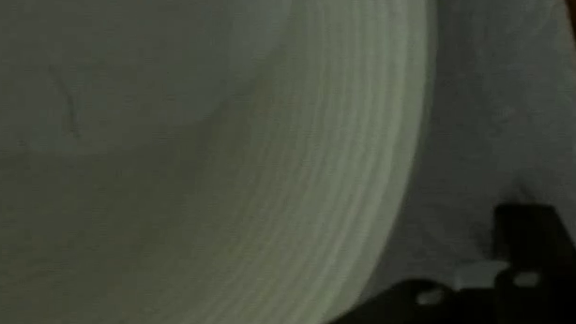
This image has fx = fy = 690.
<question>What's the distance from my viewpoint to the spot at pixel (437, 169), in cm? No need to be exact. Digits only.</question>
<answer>16</answer>
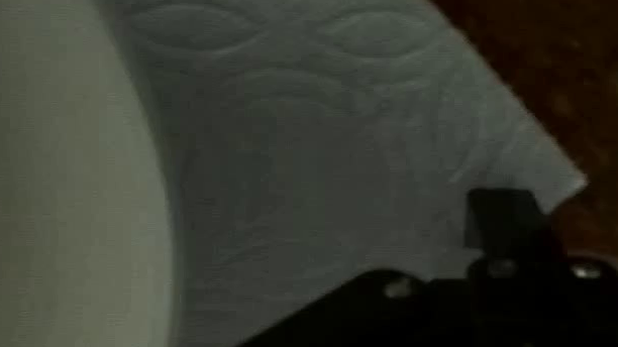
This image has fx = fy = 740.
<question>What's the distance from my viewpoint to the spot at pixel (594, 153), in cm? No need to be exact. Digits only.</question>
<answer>16</answer>
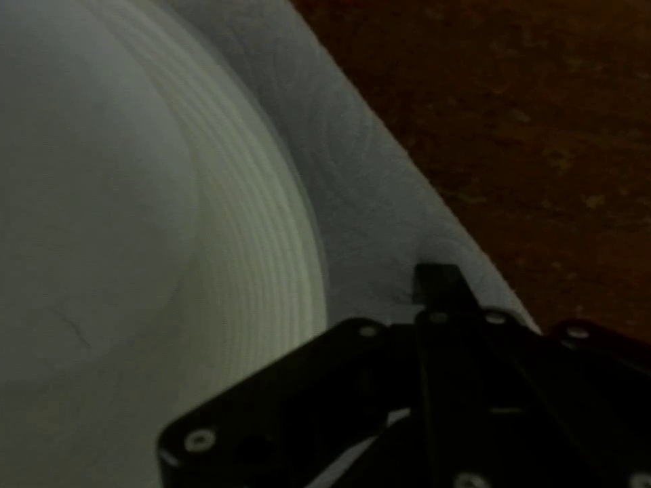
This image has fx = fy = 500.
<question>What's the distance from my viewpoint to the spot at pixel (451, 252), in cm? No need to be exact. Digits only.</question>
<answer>16</answer>
